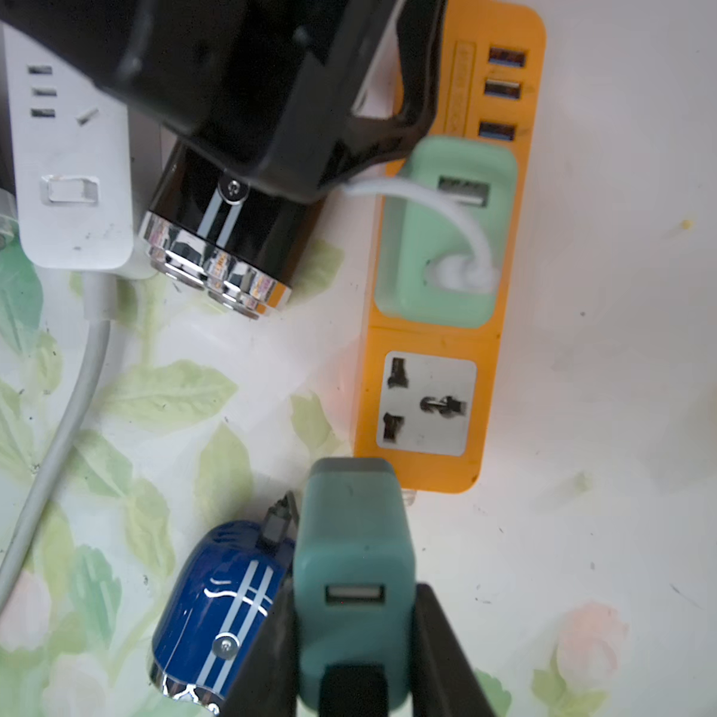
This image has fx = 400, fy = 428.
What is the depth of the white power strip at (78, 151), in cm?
13.9
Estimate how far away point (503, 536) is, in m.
0.191
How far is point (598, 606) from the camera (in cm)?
19.8
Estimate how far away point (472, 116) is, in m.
0.138
